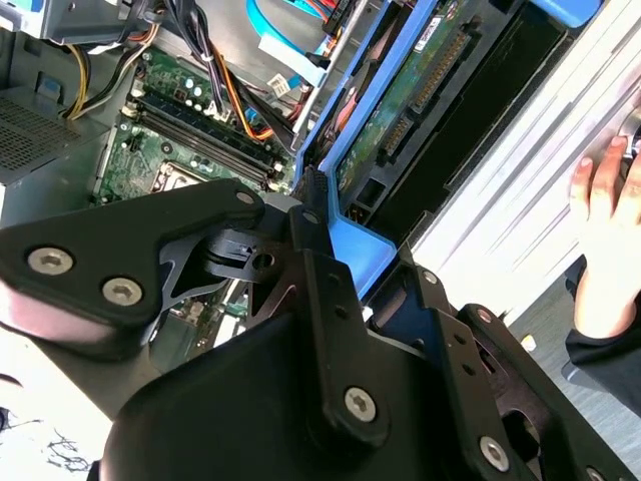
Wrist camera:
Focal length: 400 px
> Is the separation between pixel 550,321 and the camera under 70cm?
nope
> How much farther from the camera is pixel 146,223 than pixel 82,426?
approximately 2.2cm
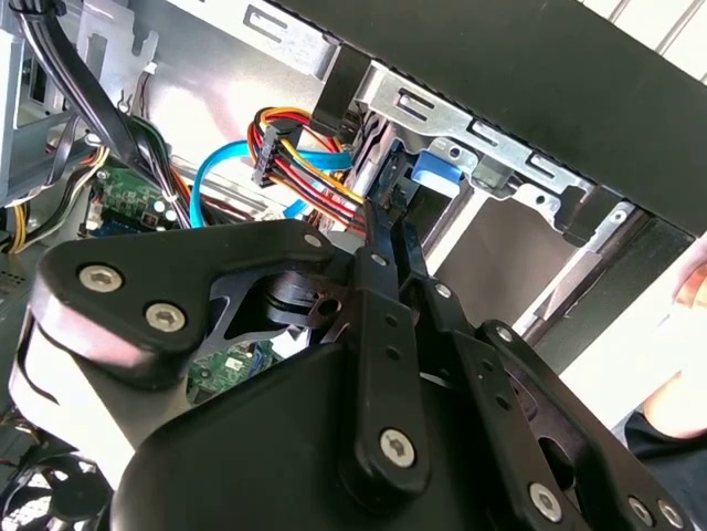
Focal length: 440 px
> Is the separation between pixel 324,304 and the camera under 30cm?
yep
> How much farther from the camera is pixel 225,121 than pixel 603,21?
approximately 18.5cm
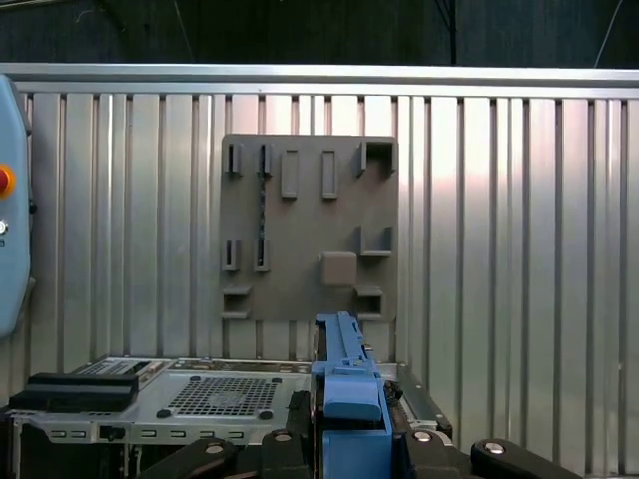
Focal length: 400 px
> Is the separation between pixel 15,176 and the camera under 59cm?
yep
